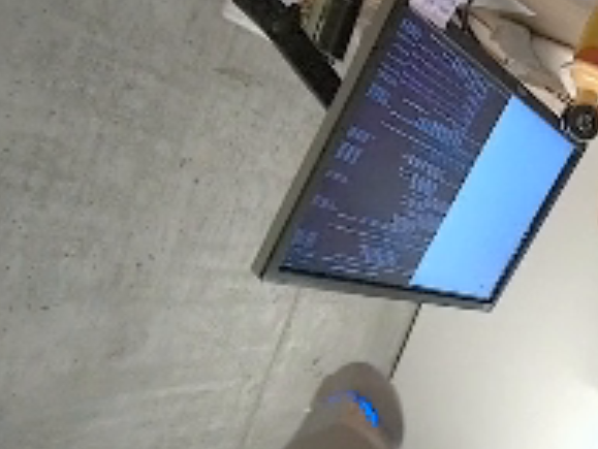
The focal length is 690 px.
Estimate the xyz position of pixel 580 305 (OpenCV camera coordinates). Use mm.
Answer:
(963, 236, 2308)

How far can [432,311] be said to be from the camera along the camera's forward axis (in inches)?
104.92

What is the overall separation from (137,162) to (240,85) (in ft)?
0.904

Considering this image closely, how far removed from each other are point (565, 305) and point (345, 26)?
1.641 m

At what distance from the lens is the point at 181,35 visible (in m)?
1.562

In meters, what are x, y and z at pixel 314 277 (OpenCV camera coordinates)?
(0.023, 0.067, 1.004)

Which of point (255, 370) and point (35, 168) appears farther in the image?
point (255, 370)

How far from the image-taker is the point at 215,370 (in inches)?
78.22

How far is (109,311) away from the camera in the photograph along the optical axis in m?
1.663

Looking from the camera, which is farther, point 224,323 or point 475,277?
point 224,323

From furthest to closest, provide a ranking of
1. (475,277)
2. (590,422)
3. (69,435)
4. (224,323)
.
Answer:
1. (590,422)
2. (224,323)
3. (69,435)
4. (475,277)

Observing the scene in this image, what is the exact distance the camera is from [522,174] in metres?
1.220

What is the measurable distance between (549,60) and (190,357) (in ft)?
3.744

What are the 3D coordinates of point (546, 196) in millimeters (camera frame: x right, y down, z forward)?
(473, -64, 1330)

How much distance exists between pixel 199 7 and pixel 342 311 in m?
1.036

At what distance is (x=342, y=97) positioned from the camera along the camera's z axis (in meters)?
0.886

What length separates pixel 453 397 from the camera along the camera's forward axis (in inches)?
101.37

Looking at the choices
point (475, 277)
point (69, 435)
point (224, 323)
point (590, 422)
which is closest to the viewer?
point (475, 277)

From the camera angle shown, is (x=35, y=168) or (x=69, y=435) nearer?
(x=35, y=168)

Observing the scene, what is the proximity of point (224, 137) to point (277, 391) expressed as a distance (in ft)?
2.677

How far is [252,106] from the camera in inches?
69.22

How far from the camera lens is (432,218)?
1.111m

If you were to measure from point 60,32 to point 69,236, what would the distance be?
1.096 feet
